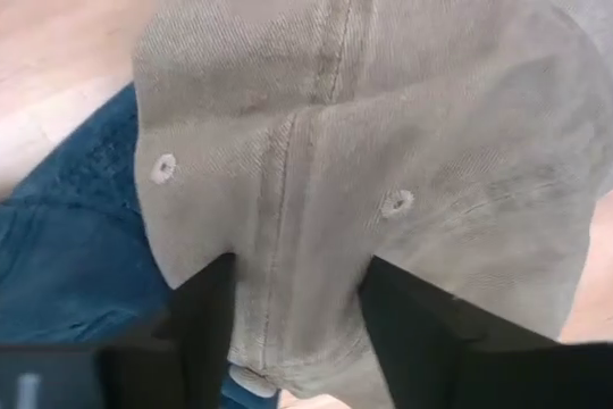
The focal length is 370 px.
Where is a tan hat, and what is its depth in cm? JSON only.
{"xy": [392, 130], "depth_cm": 9.1}
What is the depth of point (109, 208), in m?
0.137
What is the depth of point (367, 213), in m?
0.094
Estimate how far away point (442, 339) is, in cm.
6.4
